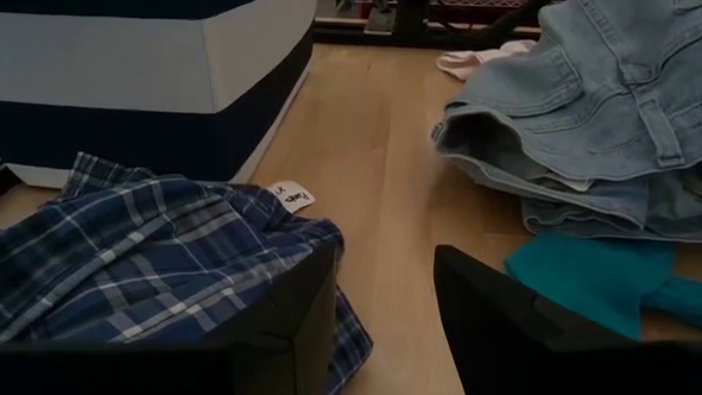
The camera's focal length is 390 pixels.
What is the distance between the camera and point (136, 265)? I'd estimate 17.0 cm.
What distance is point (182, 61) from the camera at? Roughly 24.4 cm from the viewpoint.
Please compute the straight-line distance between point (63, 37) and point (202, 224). ~15.5 cm
